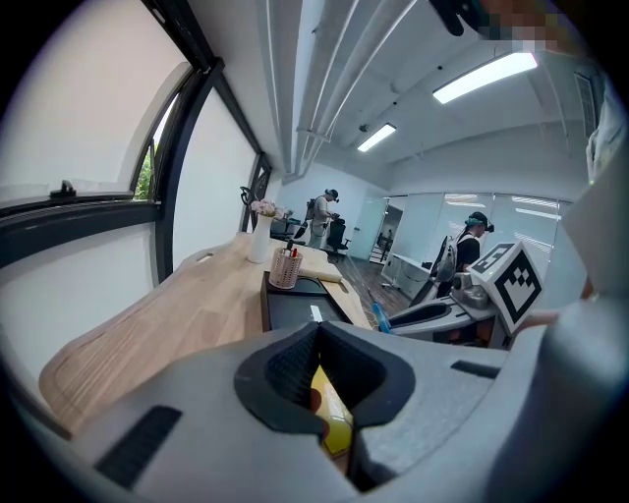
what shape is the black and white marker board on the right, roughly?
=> square, tilted
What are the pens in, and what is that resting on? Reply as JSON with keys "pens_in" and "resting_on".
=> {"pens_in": "pink mesh cup", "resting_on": "black tray"}
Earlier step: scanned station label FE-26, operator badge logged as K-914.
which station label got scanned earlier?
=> The station label scanned was FE-26.
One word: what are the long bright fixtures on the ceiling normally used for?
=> Lighting
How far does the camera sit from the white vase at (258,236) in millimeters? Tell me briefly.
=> I'd estimate 691 mm.
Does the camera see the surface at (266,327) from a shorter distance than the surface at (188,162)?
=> Yes
